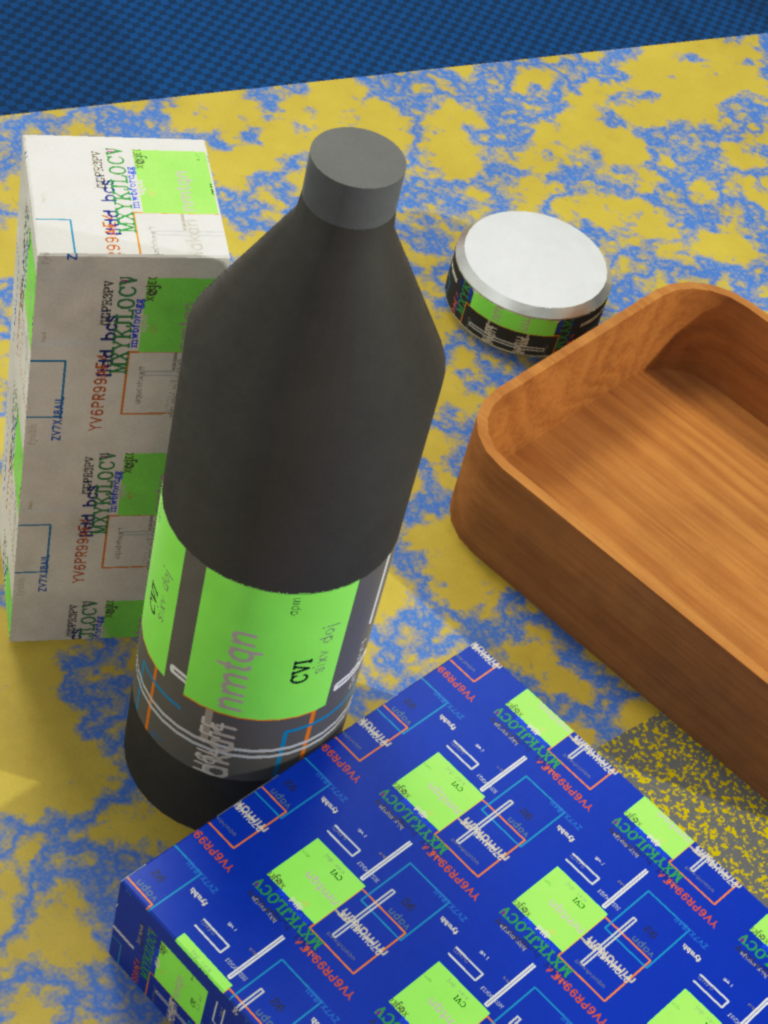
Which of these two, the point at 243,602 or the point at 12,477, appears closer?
the point at 243,602

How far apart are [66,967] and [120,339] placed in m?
0.238

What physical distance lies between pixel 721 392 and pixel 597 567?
204 mm

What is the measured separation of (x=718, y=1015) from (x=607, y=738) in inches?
6.72

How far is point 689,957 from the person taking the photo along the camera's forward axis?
72.4 centimetres

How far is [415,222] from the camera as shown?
1.076 meters

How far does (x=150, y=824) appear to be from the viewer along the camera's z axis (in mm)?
782

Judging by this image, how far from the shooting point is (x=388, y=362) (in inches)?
24.29

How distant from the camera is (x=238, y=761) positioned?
2.449 ft

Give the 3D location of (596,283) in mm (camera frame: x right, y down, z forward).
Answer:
(111, -120, 1013)

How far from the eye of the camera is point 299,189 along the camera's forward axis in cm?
107.6

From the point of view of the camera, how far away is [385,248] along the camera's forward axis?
1.983ft

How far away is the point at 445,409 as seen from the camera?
97.9 cm

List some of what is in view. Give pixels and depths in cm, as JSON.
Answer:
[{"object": "bottle", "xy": [282, 488], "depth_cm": 63.5}]

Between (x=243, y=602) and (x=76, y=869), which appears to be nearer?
(x=243, y=602)

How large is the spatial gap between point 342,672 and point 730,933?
17.8cm

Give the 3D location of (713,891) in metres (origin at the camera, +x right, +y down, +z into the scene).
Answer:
(0.127, 0.146, 0.746)

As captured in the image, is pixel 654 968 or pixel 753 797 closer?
pixel 654 968
